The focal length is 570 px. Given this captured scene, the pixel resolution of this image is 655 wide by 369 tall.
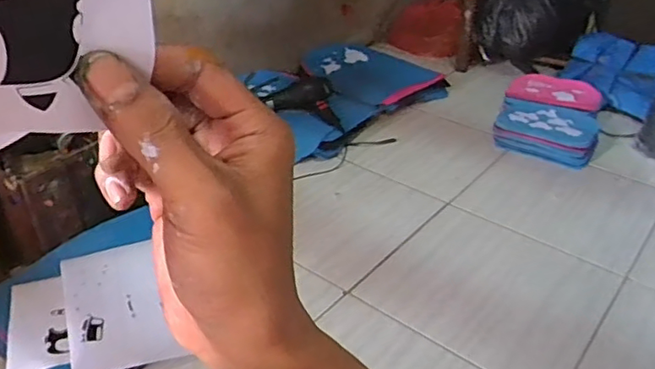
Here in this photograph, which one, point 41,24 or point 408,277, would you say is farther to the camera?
point 408,277

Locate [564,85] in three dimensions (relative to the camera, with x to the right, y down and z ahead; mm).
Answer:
(661, -278, 1608)

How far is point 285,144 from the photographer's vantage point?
23.2 cm

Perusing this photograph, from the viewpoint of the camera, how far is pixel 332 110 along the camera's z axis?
5.259 ft

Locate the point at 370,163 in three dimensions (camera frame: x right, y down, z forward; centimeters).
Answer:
(11.1, -5.3, 147.5)

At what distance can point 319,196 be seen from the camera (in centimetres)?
132.2

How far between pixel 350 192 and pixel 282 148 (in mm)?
1132

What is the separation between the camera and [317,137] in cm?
161.5

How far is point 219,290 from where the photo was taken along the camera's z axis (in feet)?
0.68

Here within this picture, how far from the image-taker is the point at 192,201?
199mm

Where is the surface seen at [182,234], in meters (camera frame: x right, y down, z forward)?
(-0.051, 0.017, 0.203)

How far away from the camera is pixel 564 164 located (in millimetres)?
1410

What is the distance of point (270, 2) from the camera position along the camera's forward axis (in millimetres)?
1953

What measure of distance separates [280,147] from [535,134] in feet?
4.45

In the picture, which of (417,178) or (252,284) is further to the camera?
(417,178)

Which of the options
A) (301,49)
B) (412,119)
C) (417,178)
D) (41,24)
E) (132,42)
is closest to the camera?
(41,24)

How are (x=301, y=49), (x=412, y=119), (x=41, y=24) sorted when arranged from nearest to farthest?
(x=41, y=24)
(x=412, y=119)
(x=301, y=49)

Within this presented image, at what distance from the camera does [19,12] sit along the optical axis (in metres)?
0.17

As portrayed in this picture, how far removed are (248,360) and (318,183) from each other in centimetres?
114.6

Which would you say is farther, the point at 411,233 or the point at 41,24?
the point at 411,233

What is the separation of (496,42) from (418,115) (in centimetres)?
47.2

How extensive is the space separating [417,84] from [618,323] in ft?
3.00

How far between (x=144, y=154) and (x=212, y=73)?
0.147 feet
